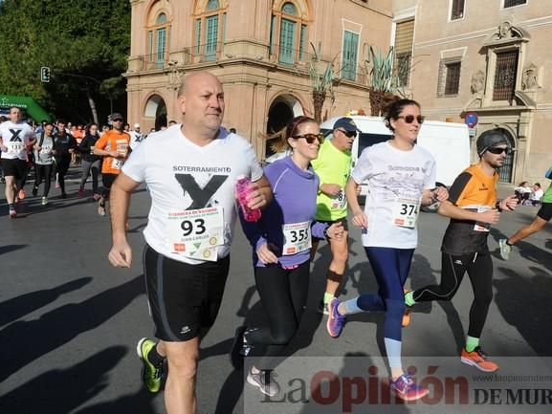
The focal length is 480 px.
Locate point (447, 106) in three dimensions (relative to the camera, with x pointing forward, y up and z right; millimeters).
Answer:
(29446, 6240, 10641)

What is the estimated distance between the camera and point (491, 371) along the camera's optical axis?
12.3ft

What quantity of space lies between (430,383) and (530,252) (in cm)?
601

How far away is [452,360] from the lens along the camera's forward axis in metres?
3.94

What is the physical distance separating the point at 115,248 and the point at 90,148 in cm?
1075

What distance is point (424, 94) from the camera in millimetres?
31255

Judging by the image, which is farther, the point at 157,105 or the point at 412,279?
the point at 157,105

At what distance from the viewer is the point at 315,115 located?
1174 inches

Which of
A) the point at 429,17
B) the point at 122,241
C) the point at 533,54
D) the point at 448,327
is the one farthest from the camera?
the point at 429,17

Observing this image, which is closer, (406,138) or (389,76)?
(406,138)

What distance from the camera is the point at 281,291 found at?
321 centimetres

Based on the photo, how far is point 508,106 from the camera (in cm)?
2554

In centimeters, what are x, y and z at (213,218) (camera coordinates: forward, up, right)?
(264, -6, -34)

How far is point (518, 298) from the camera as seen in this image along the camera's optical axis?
5.74 meters

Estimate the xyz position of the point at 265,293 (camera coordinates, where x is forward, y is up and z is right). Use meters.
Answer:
(3.21, -0.58, -0.07)

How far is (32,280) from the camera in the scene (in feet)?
18.3

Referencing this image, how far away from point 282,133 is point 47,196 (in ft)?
32.1

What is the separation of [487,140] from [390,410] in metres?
2.27

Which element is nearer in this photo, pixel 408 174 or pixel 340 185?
pixel 408 174

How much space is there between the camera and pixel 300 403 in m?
3.23

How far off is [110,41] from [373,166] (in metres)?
43.8

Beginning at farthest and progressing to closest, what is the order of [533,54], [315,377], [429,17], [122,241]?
[429,17] → [533,54] → [315,377] → [122,241]

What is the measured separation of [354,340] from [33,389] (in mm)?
2566
